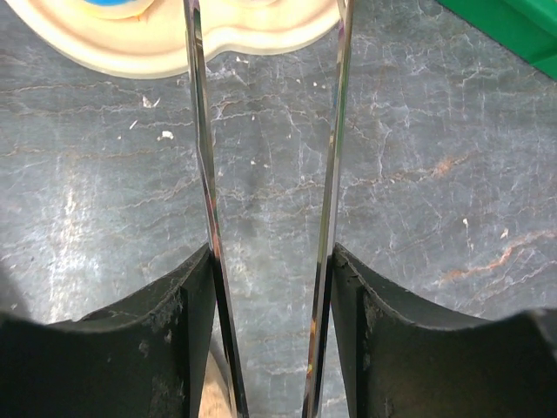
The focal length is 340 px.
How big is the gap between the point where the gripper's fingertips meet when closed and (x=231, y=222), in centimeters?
11.5

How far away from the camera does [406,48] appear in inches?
10.92

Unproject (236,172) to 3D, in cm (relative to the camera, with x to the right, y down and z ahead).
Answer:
(-3.1, -2.8, 25.6)

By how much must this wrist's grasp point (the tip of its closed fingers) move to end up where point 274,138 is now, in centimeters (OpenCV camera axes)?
(0.0, -7.2, 11.1)

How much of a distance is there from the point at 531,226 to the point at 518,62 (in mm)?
155

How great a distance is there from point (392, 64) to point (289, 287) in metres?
0.200

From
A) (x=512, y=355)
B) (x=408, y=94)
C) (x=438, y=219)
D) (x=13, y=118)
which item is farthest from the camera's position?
(x=438, y=219)

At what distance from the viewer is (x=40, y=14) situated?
20.3cm

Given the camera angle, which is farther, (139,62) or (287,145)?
(287,145)

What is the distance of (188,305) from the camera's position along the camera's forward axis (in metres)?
0.095

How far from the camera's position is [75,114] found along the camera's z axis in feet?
0.742

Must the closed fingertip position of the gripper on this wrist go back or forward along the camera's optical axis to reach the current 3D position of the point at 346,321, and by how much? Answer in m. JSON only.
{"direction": "back", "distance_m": 0.040}

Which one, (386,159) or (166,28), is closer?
(166,28)

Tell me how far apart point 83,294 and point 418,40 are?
32.5 centimetres

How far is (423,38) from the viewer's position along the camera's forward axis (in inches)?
11.03

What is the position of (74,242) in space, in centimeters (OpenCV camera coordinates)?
(-14.1, 2.2, 23.5)

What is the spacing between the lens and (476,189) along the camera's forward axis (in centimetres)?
30.9

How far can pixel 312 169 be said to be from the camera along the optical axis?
270 millimetres

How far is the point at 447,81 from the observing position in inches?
11.41

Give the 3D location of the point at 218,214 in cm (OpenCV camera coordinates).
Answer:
(-4.4, 0.3, 25.6)

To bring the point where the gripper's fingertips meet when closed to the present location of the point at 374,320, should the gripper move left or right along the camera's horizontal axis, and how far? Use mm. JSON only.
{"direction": "right", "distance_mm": 25}

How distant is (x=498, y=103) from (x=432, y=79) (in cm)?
7.1

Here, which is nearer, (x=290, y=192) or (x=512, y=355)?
(x=512, y=355)

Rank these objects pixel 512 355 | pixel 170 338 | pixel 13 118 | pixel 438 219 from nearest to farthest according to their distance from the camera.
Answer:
pixel 512 355
pixel 170 338
pixel 13 118
pixel 438 219

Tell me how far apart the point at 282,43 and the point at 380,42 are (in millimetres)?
87

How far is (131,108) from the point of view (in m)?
0.234

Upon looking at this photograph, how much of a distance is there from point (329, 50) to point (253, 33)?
0.209 feet
